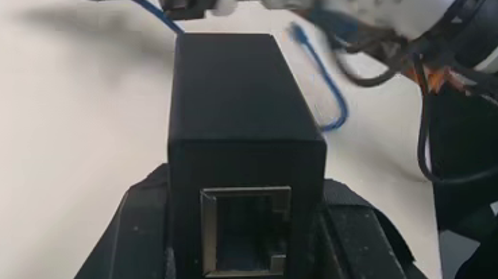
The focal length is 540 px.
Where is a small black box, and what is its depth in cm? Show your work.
Location: (246, 148)
Edges: (169, 237), (311, 237)
Apparent size = 311 - 169 = 142 px
Real size ≈ 1.9 cm
Distance = focal length · real size / apparent size = 540 · 1.9 / 142 = 7.2 cm
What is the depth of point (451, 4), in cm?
32.5
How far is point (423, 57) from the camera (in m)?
0.359
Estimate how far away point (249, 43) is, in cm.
11.1
